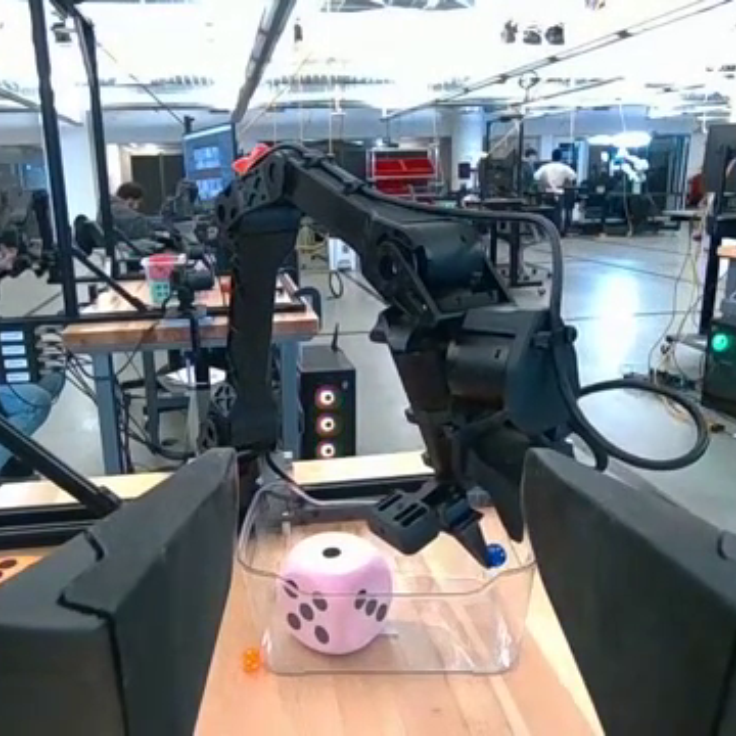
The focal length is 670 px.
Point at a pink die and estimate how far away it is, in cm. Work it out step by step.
Pixel: (336, 579)
Endpoints: (323, 653), (344, 534)
Apparent size = √((344 - 323)² + (653 - 534)²) = 121 px
Physical size ≈ 10.4 cm
Depth = focal length · physical size / apparent size = 670 · 10.4 / 121 = 57.6 cm
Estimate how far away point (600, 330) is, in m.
4.81
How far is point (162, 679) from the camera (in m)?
0.07
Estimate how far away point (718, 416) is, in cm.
338.6
